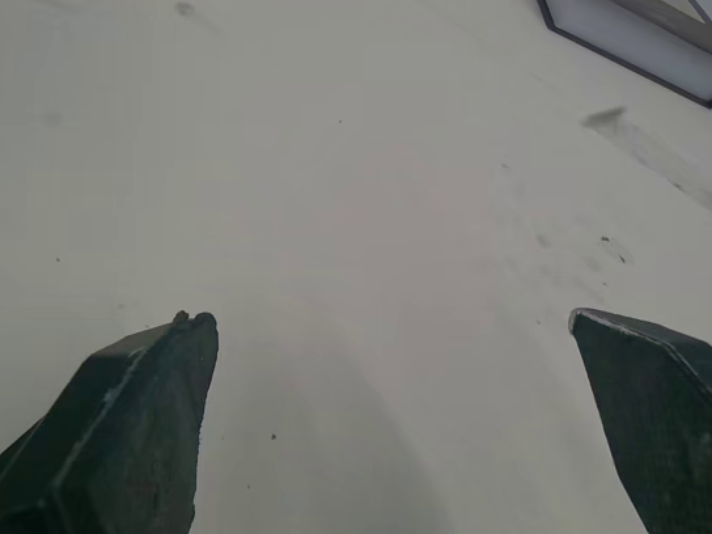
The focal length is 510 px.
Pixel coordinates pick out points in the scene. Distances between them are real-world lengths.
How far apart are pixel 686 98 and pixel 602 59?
3.54 inches

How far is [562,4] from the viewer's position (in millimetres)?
385

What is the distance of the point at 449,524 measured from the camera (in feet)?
0.430

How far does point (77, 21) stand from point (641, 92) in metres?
0.387

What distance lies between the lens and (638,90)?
1.312 ft

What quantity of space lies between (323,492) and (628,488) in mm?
70

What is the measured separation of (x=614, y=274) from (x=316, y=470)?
174 millimetres

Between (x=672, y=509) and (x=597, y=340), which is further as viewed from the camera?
(x=597, y=340)

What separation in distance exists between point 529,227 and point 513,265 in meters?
0.030

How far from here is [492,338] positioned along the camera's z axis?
0.180m

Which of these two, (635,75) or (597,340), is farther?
(635,75)

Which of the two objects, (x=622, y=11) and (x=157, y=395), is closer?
(x=157, y=395)

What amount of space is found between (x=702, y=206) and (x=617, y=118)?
0.079 m

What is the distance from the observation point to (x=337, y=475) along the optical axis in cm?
12.9

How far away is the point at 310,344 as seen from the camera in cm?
15.0

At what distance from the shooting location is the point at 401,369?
15.6 centimetres

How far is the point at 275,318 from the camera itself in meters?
0.151

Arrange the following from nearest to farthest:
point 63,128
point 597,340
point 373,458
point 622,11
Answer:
point 597,340 → point 373,458 → point 63,128 → point 622,11

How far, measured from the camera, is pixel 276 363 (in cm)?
14.2

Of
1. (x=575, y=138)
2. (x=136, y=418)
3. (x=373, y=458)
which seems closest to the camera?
(x=136, y=418)

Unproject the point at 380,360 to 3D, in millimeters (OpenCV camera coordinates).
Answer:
(7, 28, 156)

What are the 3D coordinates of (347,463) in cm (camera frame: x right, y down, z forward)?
(-0.2, 5.0, 13.2)

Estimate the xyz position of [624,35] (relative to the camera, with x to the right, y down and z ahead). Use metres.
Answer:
(0.207, -0.178, 0.400)
